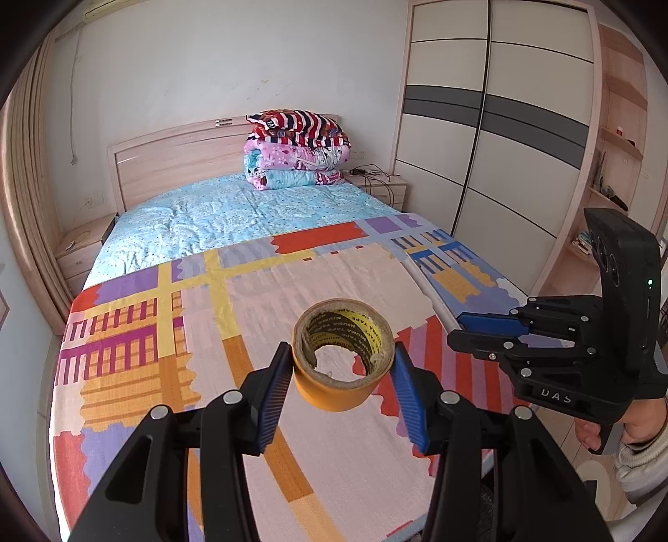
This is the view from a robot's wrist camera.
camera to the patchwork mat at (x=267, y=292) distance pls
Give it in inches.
I'd say 13.8 inches.
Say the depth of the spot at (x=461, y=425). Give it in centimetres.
6.2 centimetres or so.
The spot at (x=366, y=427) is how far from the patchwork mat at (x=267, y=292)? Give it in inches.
8.8 inches
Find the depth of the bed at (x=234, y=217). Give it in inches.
44.1 inches from the camera.
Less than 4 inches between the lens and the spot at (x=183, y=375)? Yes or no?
No
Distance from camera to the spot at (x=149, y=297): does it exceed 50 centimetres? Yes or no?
No
